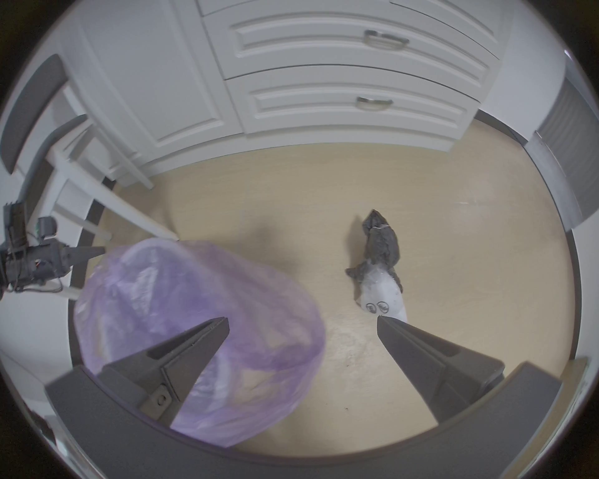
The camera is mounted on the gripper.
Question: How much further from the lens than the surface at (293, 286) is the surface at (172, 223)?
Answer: Approximately 10.0 centimetres.

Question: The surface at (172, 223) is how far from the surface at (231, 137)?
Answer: I get 35.3 centimetres.

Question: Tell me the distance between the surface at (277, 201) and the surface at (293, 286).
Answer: Close to 23.4 centimetres.

